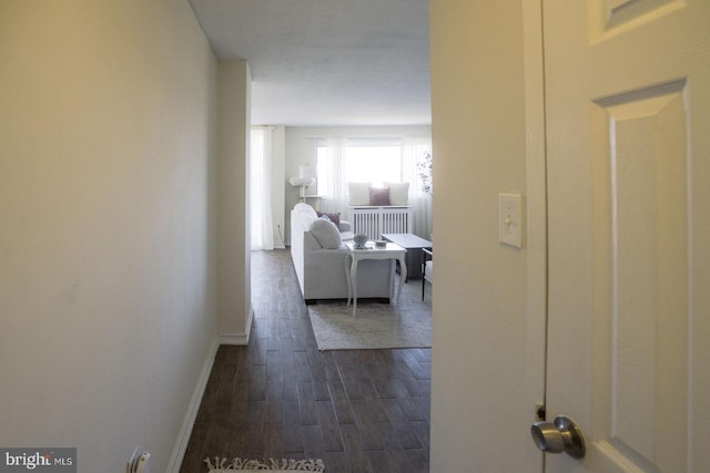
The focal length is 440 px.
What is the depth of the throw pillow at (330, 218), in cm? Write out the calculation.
Endpoints: (317, 214), (340, 214)
Physical size ≈ 39.6 cm
Size in the image = 340 - 317 = 23 px
Depth = focal length * physical size / size in the image = 440 * 39.6 / 23 = 757.6 cm
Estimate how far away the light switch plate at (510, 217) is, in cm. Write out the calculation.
Endpoints: (510, 193), (510, 246)
Physical size ≈ 11.3 cm
Size in the image = 246 - 193 = 53 px
Depth = focal length * physical size / size in the image = 440 * 11.3 / 53 = 93.8 cm
